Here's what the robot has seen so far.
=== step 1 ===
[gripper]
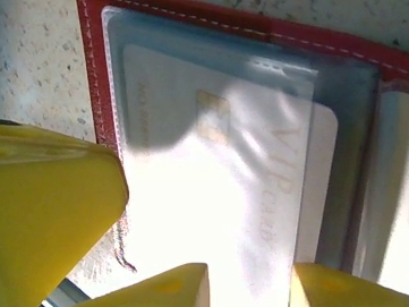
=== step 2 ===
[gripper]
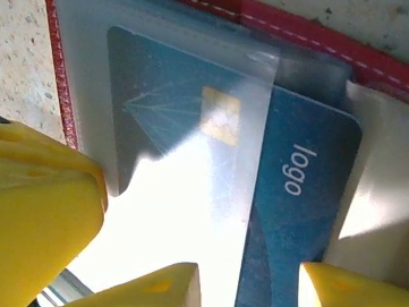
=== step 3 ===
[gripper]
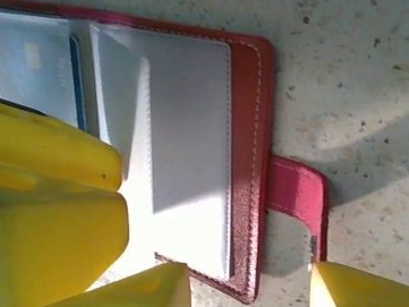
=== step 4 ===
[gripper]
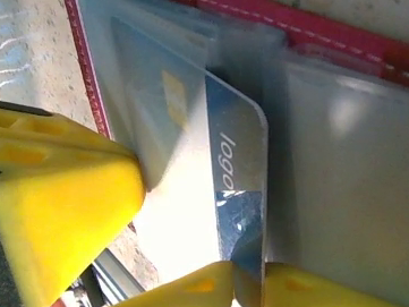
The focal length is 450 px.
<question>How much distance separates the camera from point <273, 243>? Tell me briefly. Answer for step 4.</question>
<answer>8.9 cm.</answer>
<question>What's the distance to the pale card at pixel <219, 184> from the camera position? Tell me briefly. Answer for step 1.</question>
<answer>Maybe 10.3 cm.</answer>
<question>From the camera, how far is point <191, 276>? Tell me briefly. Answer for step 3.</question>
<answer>Looks like 19.4 cm.</answer>
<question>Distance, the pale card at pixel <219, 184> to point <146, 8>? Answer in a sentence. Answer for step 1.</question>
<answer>The distance is about 4.6 cm.</answer>
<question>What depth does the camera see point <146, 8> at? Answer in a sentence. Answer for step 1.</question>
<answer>I'd say 10.7 cm.</answer>
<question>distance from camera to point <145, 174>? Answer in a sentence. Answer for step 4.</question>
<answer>It's about 12.6 cm away.</answer>
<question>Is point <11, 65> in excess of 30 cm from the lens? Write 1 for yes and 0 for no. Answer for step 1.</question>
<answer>0</answer>
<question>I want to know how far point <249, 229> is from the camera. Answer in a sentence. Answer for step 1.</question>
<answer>Its depth is about 10.3 cm.</answer>
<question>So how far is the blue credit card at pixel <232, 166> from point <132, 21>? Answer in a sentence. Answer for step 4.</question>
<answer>They're about 3.9 cm apart.</answer>
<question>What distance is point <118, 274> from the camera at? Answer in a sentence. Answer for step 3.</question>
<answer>The depth is 22.4 cm.</answer>
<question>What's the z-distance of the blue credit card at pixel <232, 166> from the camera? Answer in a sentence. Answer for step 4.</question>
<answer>Its depth is about 8.3 cm.</answer>
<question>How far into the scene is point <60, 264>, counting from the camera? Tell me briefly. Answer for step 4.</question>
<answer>Depth: 10.6 cm.</answer>
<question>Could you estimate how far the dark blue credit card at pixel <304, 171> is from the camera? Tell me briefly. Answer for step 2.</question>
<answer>7.7 cm, roughly.</answer>
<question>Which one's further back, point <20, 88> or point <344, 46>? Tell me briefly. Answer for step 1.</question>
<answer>Farther: point <20, 88></answer>
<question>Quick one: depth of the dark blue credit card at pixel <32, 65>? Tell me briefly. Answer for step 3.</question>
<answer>Approximately 19.1 cm.</answer>
